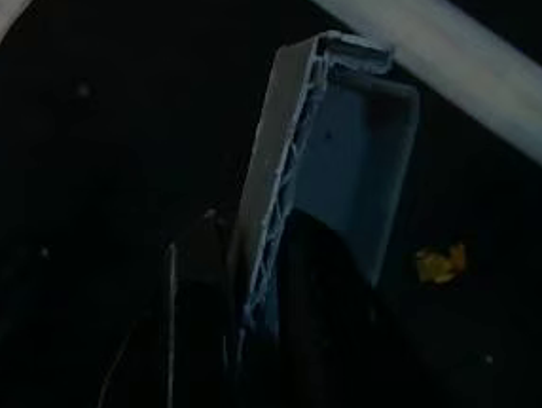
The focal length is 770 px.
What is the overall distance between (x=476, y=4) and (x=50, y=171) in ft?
1.336

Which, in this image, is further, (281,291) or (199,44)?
(199,44)

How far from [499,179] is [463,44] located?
0.119 metres

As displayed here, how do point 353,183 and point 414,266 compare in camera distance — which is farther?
point 414,266

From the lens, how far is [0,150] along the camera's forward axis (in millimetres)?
685

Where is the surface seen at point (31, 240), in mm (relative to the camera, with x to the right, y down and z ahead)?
(-222, 33, 687)

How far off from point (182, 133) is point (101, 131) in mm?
76

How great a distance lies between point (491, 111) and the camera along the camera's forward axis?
26.30 inches

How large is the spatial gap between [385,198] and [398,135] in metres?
0.011

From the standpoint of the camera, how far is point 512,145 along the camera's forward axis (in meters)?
0.671

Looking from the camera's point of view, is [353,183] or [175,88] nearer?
[353,183]

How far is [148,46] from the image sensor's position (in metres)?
0.675

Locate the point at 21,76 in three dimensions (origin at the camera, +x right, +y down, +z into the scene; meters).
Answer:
(-0.233, -0.118, 0.681)

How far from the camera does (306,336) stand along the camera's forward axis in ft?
0.266

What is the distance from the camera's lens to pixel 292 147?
9.1cm

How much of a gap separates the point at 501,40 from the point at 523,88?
0.147 feet

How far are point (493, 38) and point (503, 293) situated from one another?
21.7 cm

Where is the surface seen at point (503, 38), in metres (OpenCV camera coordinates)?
(0.198, -0.143, 0.664)

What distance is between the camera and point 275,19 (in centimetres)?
66.9

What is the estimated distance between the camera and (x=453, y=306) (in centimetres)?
68.1

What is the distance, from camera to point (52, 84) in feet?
2.231
